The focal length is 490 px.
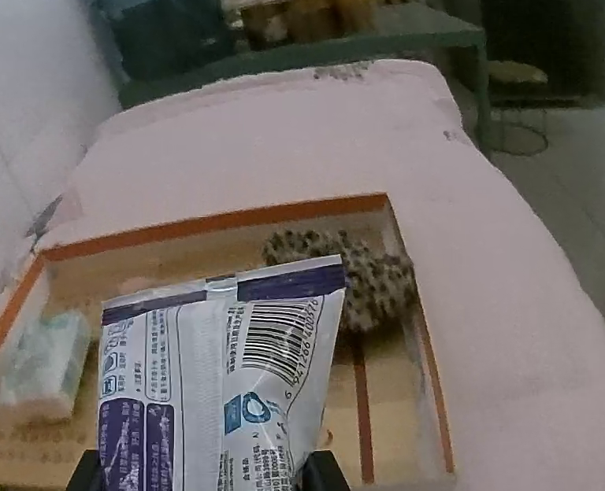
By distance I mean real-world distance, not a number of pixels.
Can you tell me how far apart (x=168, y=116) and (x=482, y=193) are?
47.3 cm

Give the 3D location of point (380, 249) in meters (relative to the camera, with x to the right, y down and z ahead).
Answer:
(0.057, 0.002, 0.350)

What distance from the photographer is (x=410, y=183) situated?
1.418 ft

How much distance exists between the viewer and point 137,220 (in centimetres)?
45.5

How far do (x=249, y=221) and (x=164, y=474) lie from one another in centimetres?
27.9

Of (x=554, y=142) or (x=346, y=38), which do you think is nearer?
(x=346, y=38)

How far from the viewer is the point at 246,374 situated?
109 millimetres

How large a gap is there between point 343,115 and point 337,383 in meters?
0.397

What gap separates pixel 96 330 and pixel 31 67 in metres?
0.508

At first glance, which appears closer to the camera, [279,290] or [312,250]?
[279,290]

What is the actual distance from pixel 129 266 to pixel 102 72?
0.683 meters

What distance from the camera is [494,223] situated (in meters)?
0.372

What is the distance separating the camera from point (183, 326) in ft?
0.410

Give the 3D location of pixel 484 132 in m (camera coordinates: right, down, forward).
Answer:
(0.452, -0.288, 1.123)

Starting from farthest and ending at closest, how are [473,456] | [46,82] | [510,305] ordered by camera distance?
[46,82] → [510,305] → [473,456]

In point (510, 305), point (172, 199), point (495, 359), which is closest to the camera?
point (495, 359)

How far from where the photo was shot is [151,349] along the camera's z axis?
12.2 centimetres

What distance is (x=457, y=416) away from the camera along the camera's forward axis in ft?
0.778

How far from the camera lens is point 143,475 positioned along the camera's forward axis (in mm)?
98

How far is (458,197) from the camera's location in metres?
0.406

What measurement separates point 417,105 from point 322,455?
1.801ft

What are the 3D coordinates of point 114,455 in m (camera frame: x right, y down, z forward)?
(-0.044, 0.050, 0.101)

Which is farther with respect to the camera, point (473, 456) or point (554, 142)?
point (554, 142)
